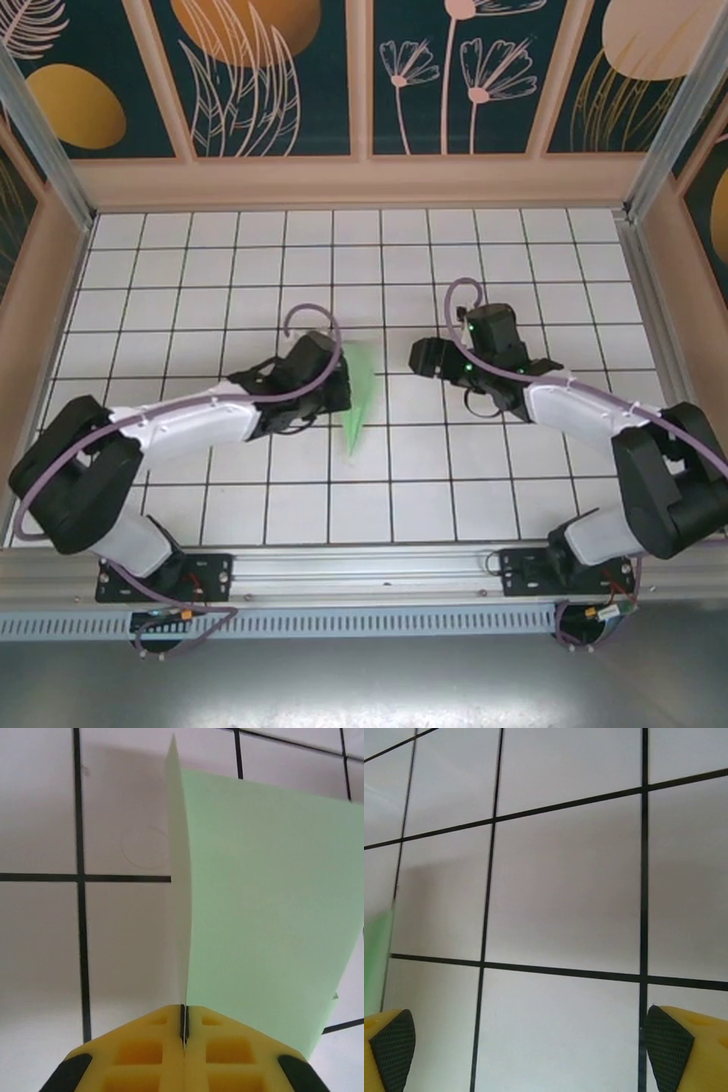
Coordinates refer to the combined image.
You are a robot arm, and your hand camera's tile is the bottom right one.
- camera range to the surface at (523, 1027): 17.4cm
- measured distance the surface at (523, 1006) to the surface at (615, 1052): 5.6cm
- the surface at (401, 943) depth: 23.3cm
